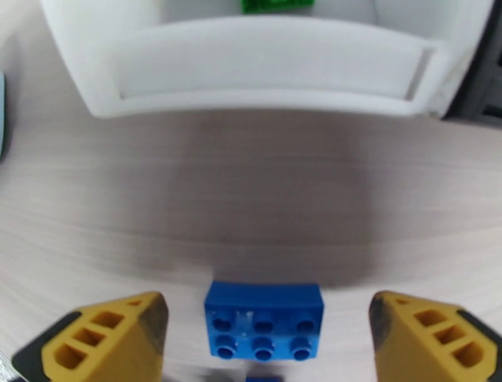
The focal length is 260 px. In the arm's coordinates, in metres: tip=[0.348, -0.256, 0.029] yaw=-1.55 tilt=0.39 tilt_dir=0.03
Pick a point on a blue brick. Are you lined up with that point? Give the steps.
Blue brick: pixel (262, 323)
Going straight down, the gripper lands at: (269, 308)
Gap right in the image ≈ -0.003 m
Gap up in the image ≈ -0.008 m
Image right, in the arm's axes = (cos(yaw), sin(yaw)) = (cos(-1.55), sin(-1.55)) = (0.021, -1.000)
Image up, in the arm's axes = (-sin(yaw), cos(yaw)) = (1.000, 0.021)
Move = gap right * image right + gap up * image up = -0.003 * (0.021, -1.000) + (-0.008) * (1.000, 0.021) = (-0.008, 0.003) m
New position = tip + move = (0.348, -0.256) + (-0.008, 0.003) = (0.340, -0.253) m
Length of the move = sqrt((-0.008)^2 + 0.003^2) = 0.009 m
Lined up (within 0.02 m)? 0.009 < 0.02, so yes
